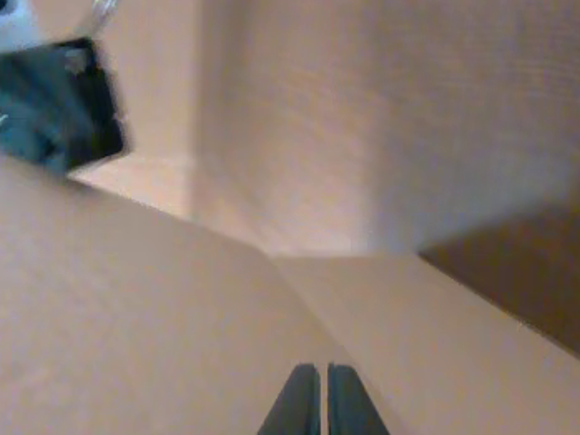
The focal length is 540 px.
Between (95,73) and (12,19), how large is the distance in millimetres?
47

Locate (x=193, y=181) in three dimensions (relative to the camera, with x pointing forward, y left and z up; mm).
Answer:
(906, 158, 60)

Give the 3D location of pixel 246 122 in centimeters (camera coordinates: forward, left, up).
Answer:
(62.5, 4.9, 11.1)

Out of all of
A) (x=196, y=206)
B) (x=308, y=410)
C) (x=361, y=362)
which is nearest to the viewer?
(x=308, y=410)

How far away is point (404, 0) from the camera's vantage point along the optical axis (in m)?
0.324

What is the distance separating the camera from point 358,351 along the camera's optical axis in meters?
0.165

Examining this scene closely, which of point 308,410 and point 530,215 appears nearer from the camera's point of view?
point 308,410

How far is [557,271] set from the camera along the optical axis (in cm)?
22.5

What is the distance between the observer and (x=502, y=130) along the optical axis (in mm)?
251

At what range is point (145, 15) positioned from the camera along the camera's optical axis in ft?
2.867

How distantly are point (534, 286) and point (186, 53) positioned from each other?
0.787 m

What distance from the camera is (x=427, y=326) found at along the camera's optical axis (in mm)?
204

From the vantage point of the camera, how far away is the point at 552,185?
0.740 ft

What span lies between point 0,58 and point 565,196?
261 mm

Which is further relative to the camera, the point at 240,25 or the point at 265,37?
the point at 240,25

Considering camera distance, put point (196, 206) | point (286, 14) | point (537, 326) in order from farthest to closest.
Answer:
1. point (196, 206)
2. point (286, 14)
3. point (537, 326)

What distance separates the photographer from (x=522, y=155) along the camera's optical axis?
240 mm

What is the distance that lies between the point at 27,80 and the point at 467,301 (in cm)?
23.0

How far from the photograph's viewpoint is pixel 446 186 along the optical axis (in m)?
0.292

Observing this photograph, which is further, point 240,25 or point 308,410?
point 240,25

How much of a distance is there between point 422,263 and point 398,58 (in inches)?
5.07

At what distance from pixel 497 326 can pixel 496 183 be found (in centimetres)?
7.0

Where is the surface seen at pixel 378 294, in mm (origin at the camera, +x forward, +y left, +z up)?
(227, -37, -32)
